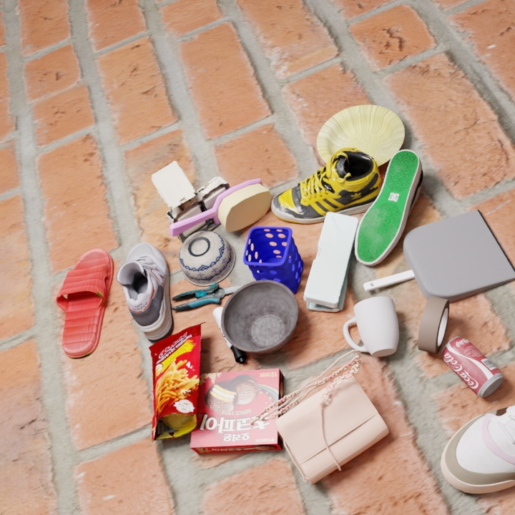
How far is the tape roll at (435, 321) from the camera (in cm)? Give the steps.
Edge pixels: (439, 297), (426, 351)
Physical size: about 9.4 cm
Apparent size = sqrt((439 - 426)^2 + (351 - 297)^2) = 56 px
Focal length: about 660 px
Distance from the camera = focal length * physical size / apparent size = 660 * 9.4 / 56 = 110.8 cm
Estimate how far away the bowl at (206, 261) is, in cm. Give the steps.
Edge pixels: (178, 258), (235, 258)
Physical size: about 11.4 cm
Apparent size = 235 - 178 = 57 px
Distance from the camera = focal length * physical size / apparent size = 660 * 11.4 / 57 = 132.0 cm
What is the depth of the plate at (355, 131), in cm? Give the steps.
Edge pixels: (317, 135), (405, 135)
Physical size: about 18.6 cm
Apparent size = 405 - 317 = 88 px
Distance from the camera = focal length * physical size / apparent size = 660 * 18.6 / 88 = 139.5 cm
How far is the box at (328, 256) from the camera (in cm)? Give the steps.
Edge pixels: (339, 213), (322, 311)
Physical size: about 19.0 cm
Apparent size = sqrt((339 - 322)^2 + (311 - 213)^2) = 99 px
Distance from the camera = focal length * physical size / apparent size = 660 * 19.0 / 99 = 126.7 cm
